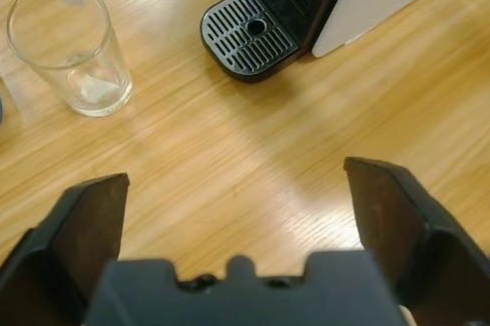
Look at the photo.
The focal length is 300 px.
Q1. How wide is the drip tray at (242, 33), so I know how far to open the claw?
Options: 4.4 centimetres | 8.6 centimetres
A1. 8.6 centimetres

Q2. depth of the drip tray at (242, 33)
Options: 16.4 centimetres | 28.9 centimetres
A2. 28.9 centimetres

